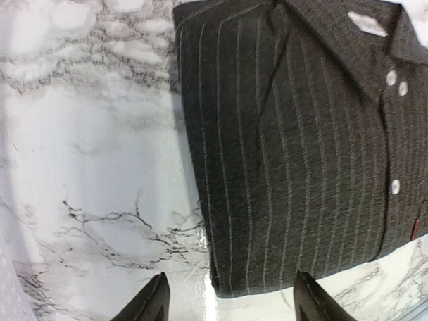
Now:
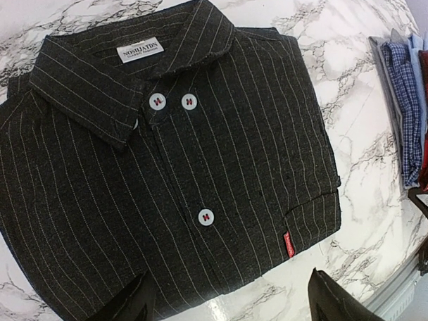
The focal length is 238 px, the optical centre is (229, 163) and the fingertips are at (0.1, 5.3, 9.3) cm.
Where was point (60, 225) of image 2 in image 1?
[294, 156]
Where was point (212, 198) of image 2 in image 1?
[402, 172]
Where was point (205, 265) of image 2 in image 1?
[381, 228]
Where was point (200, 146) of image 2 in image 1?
[403, 128]
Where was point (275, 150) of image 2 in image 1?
out of view
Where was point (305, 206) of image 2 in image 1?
out of view
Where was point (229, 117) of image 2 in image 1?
[419, 113]
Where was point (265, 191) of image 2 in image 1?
[420, 180]
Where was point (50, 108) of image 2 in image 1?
[299, 30]
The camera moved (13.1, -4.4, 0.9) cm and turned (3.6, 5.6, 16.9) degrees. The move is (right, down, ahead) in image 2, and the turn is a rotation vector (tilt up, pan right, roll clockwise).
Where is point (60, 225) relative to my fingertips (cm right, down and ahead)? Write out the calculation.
Same point in image 1: (294, 156)
Lens distortion: too large to triangulate
Estimated depth ≈ 12.3 cm
Right of the camera ≈ -10.9 cm
Down from the camera ≈ 4.0 cm
From the fingertips = (right, down, depth) - fingertips = (-10.9, 4.0, 12.3) - (0.1, 5.3, 9.3) = (-11.0, -1.3, 3.0) cm
Would closing now pinch that exact spot? no
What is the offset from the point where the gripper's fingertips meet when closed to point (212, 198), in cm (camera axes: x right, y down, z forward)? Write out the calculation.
Same point in image 1: (402, 172)
Lens distortion: too large to triangulate
Estimated depth ≈ 15.9 cm
Right of the camera = (x - centre x) · depth / focal length = (212 - 229) · 15.9 / 238 = -1.1 cm
Down from the camera = (y - centre y) · depth / focal length = (198 - 163) · 15.9 / 238 = 2.3 cm
From the fingertips = (right, down, depth) - fingertips = (-1.1, 2.3, 15.9) - (0.1, 5.3, 9.3) = (-1.2, -3.0, 6.6) cm
Would closing now pinch that exact spot? no
